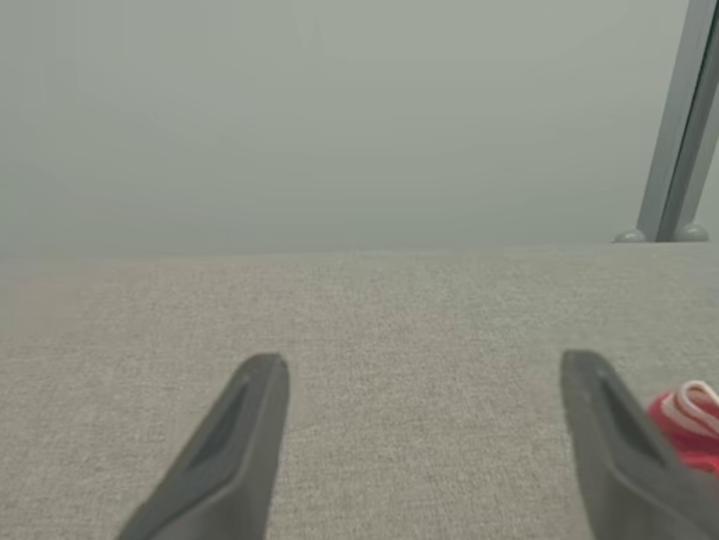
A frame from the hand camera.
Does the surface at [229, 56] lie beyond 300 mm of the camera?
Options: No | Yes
Yes
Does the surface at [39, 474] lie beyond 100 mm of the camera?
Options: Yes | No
Yes
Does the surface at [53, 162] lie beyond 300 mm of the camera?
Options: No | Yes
Yes
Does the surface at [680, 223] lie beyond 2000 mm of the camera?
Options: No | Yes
No
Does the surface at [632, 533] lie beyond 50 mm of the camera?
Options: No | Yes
Yes
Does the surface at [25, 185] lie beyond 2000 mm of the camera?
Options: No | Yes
No
